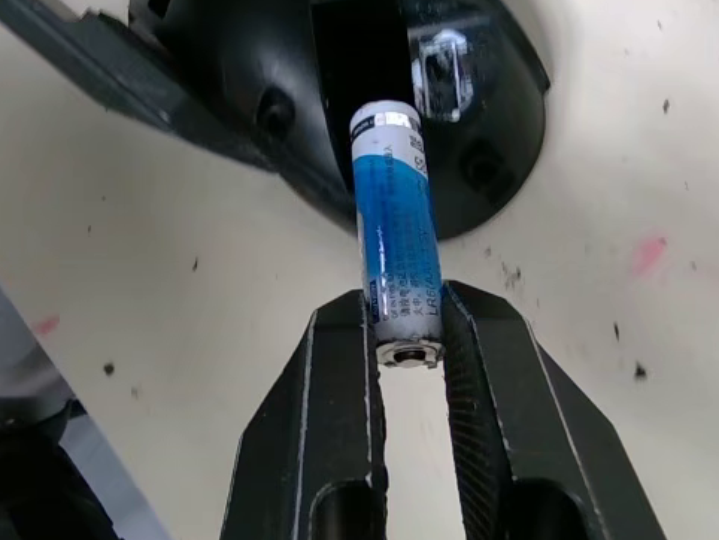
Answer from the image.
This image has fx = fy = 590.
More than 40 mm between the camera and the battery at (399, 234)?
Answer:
Yes.
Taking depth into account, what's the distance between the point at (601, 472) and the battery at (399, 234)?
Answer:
I'd say 50 mm.
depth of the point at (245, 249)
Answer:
Close to 149 mm.
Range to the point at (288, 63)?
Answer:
It's 125 mm away.
